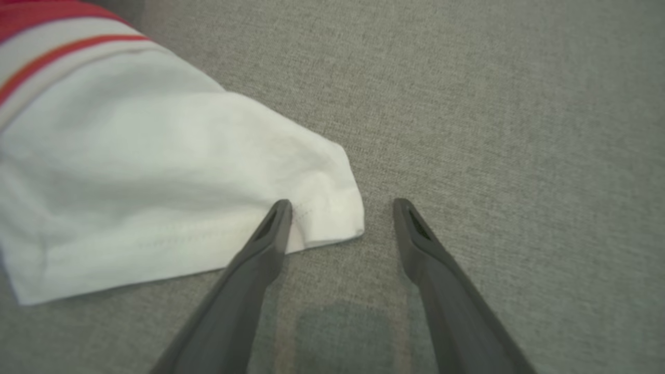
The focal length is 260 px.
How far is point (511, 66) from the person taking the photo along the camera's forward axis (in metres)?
0.13

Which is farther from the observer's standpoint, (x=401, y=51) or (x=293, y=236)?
(x=401, y=51)

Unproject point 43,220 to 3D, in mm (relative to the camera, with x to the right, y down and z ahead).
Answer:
(-96, 12, 81)

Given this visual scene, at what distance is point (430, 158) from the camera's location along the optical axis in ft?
0.35

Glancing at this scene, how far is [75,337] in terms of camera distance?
8.6cm

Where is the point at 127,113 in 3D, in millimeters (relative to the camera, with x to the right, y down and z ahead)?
(-70, -25, 87)

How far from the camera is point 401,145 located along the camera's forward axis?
0.11 m

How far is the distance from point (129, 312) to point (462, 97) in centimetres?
16.3

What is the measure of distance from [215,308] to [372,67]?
117 millimetres

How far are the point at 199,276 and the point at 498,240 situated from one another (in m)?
0.11

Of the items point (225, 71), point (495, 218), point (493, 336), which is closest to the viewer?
point (493, 336)

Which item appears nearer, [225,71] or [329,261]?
[329,261]

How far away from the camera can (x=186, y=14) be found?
13.4cm

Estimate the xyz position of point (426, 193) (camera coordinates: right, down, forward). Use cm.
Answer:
(3.9, 0.3, 10.2)

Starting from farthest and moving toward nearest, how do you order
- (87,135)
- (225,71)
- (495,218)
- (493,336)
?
(225,71)
(495,218)
(87,135)
(493,336)

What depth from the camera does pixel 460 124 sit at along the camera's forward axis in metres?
0.11

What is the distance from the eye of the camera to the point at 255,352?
0.284 feet

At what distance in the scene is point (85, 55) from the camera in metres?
0.07

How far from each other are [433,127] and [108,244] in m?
0.14

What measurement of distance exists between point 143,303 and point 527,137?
0.17 metres

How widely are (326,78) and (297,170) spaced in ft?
0.17

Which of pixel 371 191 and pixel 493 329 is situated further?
pixel 371 191

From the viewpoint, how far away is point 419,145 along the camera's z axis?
4.29 inches
